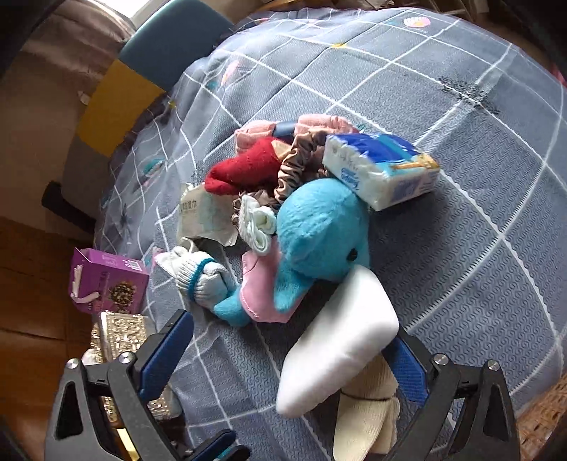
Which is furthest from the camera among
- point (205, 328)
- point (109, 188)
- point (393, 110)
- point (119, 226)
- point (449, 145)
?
point (109, 188)

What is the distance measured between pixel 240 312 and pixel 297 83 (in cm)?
30.1

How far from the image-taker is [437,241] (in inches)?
5.03

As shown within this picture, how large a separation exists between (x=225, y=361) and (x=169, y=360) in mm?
145

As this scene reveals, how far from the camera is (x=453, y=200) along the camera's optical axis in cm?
12.5

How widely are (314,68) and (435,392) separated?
0.36 meters

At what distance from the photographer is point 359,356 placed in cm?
8.3

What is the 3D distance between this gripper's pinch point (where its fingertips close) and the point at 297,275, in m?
0.02

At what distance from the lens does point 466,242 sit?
11.4 cm

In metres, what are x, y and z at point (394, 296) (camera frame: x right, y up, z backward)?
(0.080, -0.035, -0.138)

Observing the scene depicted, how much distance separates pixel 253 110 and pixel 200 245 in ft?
0.70

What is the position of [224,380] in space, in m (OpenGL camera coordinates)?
(-0.063, -0.146, -0.202)

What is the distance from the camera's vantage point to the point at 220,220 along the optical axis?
0.745 feet

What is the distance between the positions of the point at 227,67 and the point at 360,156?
1.346 feet

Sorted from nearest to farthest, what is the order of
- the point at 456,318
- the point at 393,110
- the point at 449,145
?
the point at 456,318 < the point at 449,145 < the point at 393,110

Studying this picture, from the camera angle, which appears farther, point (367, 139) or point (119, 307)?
point (119, 307)

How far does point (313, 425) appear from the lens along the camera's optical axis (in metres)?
0.14

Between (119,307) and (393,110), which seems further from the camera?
(119,307)

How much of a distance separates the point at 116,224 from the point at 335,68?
2.161ft

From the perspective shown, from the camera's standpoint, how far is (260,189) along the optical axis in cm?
17.3

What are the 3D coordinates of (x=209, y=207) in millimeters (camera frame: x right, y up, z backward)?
(-79, 44, -227)

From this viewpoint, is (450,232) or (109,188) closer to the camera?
(450,232)

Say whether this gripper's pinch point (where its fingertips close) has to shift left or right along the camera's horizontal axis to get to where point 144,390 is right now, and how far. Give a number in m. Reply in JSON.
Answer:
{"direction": "left", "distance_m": 0.052}

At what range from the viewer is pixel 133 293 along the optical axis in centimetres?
32.5

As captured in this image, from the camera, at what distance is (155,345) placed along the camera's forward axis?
2.98 inches

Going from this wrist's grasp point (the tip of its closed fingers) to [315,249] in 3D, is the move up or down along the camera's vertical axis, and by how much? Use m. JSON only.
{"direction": "up", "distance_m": 0.036}

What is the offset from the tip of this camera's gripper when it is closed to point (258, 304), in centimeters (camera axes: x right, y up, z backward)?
(-1.8, -0.5, -2.4)
